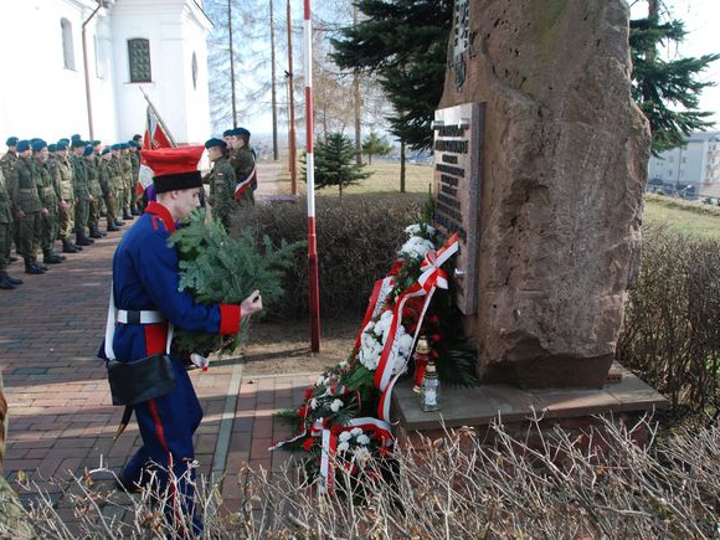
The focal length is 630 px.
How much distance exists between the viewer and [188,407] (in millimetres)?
3311

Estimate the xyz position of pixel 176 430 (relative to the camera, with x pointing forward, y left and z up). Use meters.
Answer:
(3.22, 0.93, -0.82)

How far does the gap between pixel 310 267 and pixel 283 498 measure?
4.23 metres

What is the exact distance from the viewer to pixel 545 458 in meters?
1.86

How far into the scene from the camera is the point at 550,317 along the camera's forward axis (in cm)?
343

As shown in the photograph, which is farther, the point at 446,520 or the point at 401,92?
the point at 401,92

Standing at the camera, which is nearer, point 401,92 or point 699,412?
point 699,412

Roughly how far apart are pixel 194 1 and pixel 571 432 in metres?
27.7

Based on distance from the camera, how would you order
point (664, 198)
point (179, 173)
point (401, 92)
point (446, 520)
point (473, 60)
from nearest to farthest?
point (446, 520), point (179, 173), point (473, 60), point (401, 92), point (664, 198)

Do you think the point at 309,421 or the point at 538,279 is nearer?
the point at 538,279

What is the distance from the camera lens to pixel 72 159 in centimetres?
1312

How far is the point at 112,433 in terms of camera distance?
4.46 metres

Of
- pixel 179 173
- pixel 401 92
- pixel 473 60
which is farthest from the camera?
pixel 401 92

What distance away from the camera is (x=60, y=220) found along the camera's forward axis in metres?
11.9

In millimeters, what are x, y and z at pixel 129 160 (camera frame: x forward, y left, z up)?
(17163, 6243, 2961)

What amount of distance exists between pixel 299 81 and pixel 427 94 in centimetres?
2611

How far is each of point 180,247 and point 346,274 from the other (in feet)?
13.2

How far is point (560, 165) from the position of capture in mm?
3307

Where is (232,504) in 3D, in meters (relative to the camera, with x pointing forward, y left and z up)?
(3.56, 0.72, -1.32)

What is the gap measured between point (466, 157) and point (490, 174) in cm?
25

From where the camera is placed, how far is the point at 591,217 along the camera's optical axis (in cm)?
336

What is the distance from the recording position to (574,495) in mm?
1723

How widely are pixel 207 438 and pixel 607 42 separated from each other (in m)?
3.46
